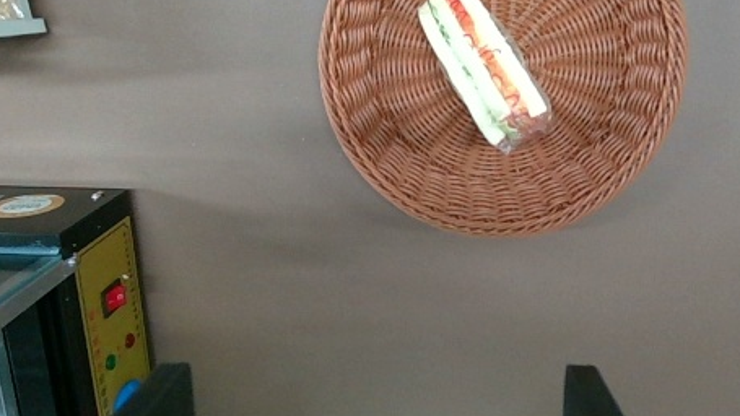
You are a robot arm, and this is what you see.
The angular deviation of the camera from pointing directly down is 21 deg.
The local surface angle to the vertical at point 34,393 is 78 deg.
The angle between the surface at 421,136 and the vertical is 87 deg.
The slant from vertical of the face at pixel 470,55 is 45 deg.
